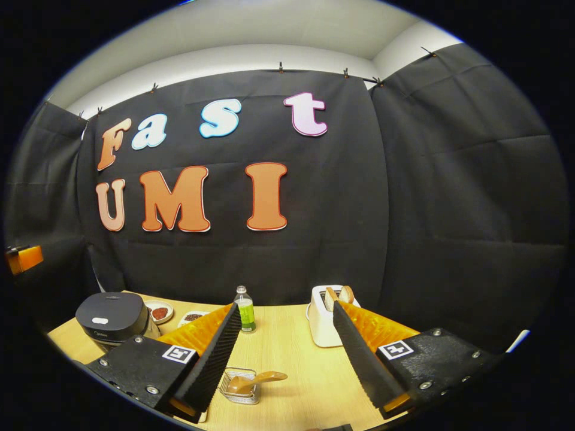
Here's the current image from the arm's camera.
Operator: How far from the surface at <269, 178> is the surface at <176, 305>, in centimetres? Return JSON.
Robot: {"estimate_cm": 79.5}
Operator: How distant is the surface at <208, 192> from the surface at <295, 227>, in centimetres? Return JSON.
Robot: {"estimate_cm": 40.8}
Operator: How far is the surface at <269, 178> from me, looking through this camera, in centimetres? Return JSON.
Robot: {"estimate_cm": 78.0}
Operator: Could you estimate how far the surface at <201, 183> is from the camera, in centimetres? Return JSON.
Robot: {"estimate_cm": 75.3}
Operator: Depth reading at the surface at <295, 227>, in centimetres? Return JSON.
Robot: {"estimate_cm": 79.6}
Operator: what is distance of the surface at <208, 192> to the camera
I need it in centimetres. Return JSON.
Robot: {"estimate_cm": 76.0}
